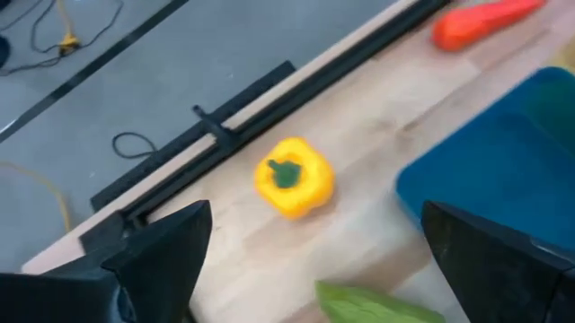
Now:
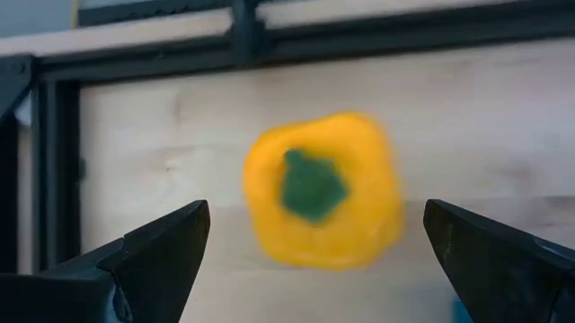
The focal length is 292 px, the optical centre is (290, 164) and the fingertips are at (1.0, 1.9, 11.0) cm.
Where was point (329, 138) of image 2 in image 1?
[282, 151]
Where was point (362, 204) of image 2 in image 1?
[309, 169]
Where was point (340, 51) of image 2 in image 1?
[272, 120]
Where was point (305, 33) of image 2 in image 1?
[251, 121]
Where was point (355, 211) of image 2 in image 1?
[308, 173]
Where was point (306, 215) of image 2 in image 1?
[290, 187]
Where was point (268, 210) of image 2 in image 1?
[275, 194]
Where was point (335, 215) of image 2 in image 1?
[301, 179]
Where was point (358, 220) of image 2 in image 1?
[311, 176]
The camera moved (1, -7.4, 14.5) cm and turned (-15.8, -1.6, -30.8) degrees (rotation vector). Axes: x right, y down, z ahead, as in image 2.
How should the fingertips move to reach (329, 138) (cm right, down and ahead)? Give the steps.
Same point in image 1: (282, 151)
Lens distortion: small
With the camera's turn undone = (282, 151) rotated by (15.8, 1.6, 30.8) degrees = (320, 71)
Parallax in y = 71 - 138 = -67 px
Pixels from centre = 71 - 164 = -93 px
Depth = (focal length * move down - pixels from centre * move ahead) / parallax = (292 * (-7.4) - (-93) * 14.5) / (-67) = (-2160.8 - (-1348.5)) / (-67) = -812.3 / (-67) = 12.1 cm
Right of the camera = (x - centre x) * depth / focal length = (329 - 290) * 12.1 / 292 = 1.6 cm
Down from the camera = (y - centre y) * depth / focal length = (138 - 164) * 12.1 / 292 = -1.1 cm
From the fingertips = (right, down, depth) - fingertips = (1.6, -1.1, 12.1) - (1.0, 1.9, 11.0) = (0.6, -3.0, 1.1) cm
Would closing now pinch that exact spot? no
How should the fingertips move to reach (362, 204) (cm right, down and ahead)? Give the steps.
Same point in image 1: (309, 169)
Lens distortion: small
With the camera's turn undone = (309, 169) rotated by (15.8, 1.6, 30.8) degrees = (334, 102)
Parallax in y = 102 - 204 = -102 px
Pixels from centre = 102 - 164 = -62 px
Depth = (focal length * move down - pixels from centre * move ahead) / parallax = (292 * (-7.4) - (-62) * 14.5) / (-102) = (-2160.8 - (-899)) / (-102) = -1261.8 / (-102) = 12.4 cm
Right of the camera = (x - centre x) * depth / focal length = (362 - 290) * 12.4 / 292 = 3.1 cm
Down from the camera = (y - centre y) * depth / focal length = (204 - 164) * 12.4 / 292 = 1.7 cm
From the fingertips = (right, down, depth) - fingertips = (3.1, 1.7, 12.4) - (1.0, 1.9, 11.0) = (2.1, -0.2, 1.4) cm
Would closing now pinch that exact spot? maybe
